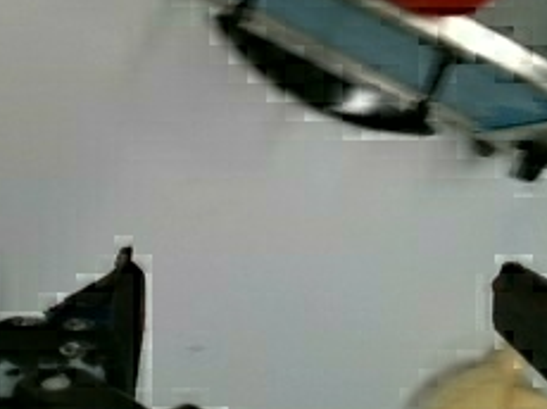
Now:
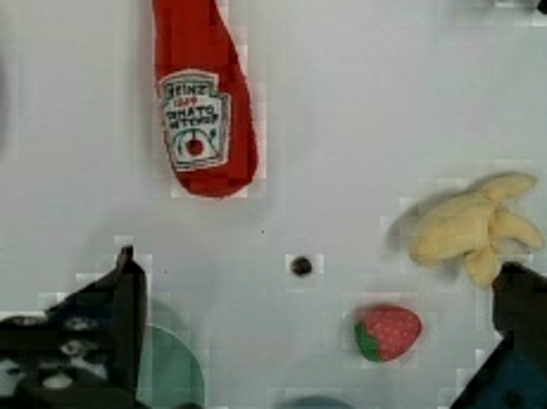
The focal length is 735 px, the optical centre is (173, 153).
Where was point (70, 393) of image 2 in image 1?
on the gripper
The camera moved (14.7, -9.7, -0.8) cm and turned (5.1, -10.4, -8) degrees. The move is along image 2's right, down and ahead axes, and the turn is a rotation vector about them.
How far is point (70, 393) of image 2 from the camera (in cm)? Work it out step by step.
In image 1: it moves with the camera, so can't triangulate
Estimated depth ~ 10.0 cm
